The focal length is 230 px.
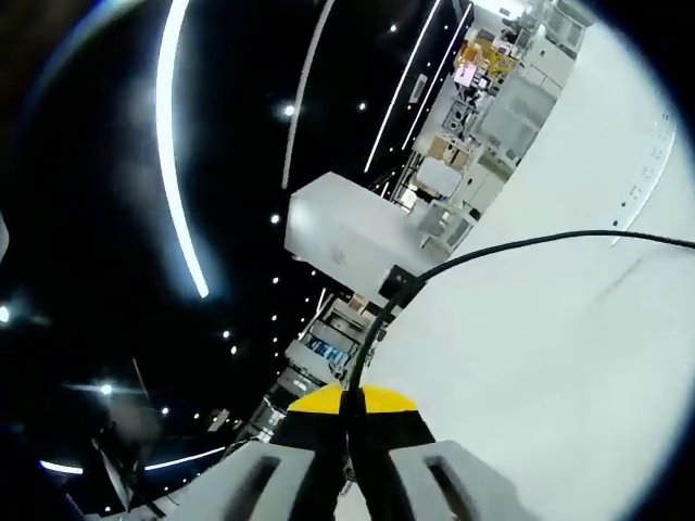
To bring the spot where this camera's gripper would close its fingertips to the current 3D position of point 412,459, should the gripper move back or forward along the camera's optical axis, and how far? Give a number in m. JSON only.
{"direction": "back", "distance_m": 0.074}

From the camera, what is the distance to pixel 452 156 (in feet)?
7.715

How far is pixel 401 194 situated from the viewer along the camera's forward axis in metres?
4.545

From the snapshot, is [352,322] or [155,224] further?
[352,322]

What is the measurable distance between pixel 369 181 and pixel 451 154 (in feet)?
7.738

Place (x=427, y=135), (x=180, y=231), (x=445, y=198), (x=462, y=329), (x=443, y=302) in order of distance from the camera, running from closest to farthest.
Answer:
1. (x=462, y=329)
2. (x=443, y=302)
3. (x=180, y=231)
4. (x=445, y=198)
5. (x=427, y=135)

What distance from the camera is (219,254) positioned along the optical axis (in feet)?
8.697

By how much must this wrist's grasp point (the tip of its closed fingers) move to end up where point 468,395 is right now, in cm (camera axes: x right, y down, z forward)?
(18.8, 14.8, 18.5)

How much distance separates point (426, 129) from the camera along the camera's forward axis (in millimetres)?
4473

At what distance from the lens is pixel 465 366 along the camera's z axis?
38.1 cm

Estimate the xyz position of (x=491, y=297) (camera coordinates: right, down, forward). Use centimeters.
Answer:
(30.4, 4.8, 42.8)

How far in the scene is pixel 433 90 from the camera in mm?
4070

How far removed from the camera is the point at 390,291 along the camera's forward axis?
8.437ft

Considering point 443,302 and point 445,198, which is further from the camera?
point 445,198

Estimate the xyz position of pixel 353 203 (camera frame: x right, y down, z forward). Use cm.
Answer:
(4.0, -95.5, 293.9)

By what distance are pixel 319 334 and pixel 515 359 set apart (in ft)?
15.649

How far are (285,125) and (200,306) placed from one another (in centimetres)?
267.1

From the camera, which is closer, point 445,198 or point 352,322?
point 445,198

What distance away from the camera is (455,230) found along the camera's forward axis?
7.063 feet

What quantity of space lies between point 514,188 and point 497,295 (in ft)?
1.305

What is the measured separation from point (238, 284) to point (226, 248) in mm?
774

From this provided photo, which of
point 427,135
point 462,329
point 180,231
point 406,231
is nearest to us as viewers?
point 462,329

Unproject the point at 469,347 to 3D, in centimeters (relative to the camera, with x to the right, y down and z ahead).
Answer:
(24.2, 14.7, 40.5)

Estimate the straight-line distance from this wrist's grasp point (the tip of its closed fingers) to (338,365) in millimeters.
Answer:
4782

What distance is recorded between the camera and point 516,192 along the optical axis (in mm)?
513

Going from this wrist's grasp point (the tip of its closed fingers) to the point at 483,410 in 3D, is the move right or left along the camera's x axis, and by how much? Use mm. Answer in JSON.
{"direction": "right", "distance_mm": 183}

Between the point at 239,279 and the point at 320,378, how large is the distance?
268.6 cm
